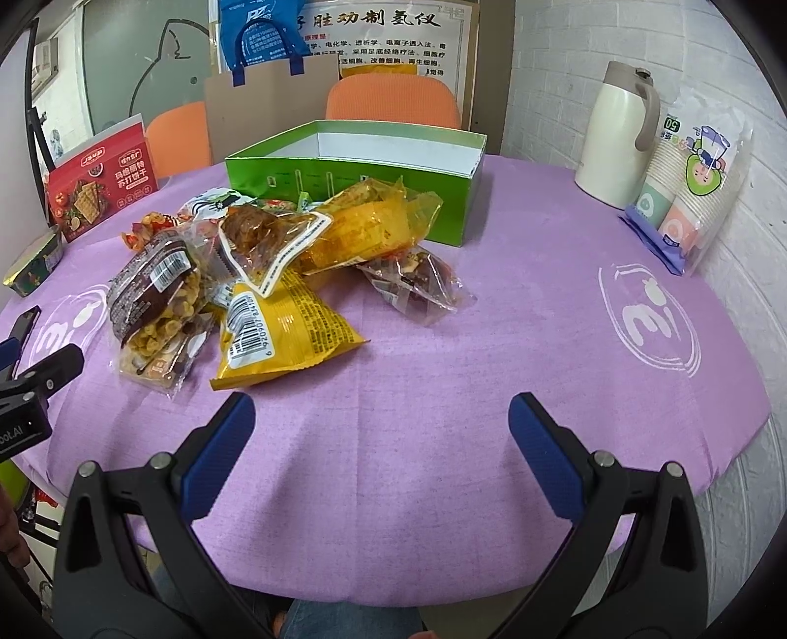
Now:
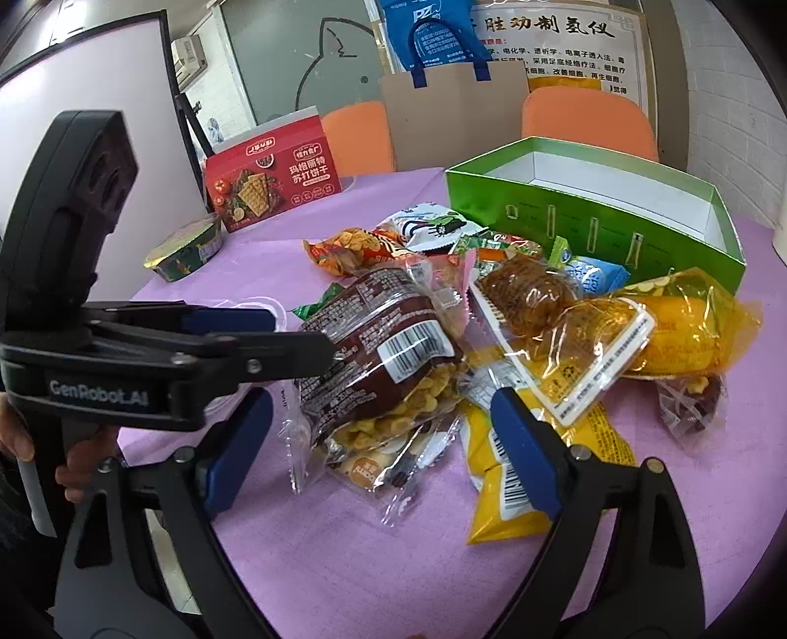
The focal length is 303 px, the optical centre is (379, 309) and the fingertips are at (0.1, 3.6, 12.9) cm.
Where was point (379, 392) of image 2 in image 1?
[152, 301]
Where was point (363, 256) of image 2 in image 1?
[152, 228]
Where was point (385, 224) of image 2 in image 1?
[182, 210]
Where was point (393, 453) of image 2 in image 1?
[172, 352]
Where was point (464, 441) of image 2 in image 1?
[219, 336]
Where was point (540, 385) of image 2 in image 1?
[250, 277]
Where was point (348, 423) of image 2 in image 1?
[139, 329]
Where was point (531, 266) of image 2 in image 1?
[249, 208]
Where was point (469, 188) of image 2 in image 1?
[246, 169]
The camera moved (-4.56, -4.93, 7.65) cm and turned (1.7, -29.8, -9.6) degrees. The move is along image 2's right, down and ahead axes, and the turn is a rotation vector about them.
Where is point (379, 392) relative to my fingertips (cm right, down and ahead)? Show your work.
In image 1: (152, 301)
Lens distortion: too large to triangulate
Depth ≈ 11.9 cm
Right of the camera = (x - centre x) · depth / focal length = (379 - 379) · 11.9 / 303 = 0.0 cm
Down from the camera = (y - centre y) · depth / focal length = (392 - 309) · 11.9 / 303 = 3.3 cm
From the fingertips = (right, down, depth) - fingertips = (0.0, 3.3, 11.9) - (0.1, 3.6, 12.9) = (-0.1, -0.3, -1.0) cm
Between the fingers? yes
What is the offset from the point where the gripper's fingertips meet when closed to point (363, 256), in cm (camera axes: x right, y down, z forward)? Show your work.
In image 1: (152, 228)
Lens distortion: too large to triangulate
Depth ≈ 19.8 cm
Right of the camera = (x - centre x) · depth / focal length = (363 - 379) · 19.8 / 303 = -1.0 cm
Down from the camera = (y - centre y) · depth / focal length = (256 - 309) · 19.8 / 303 = -3.5 cm
From the fingertips = (right, down, depth) - fingertips = (-1.0, -3.5, 19.8) - (0.1, 3.6, 12.9) = (-1.1, -7.1, 6.9) cm
Between the fingers? no
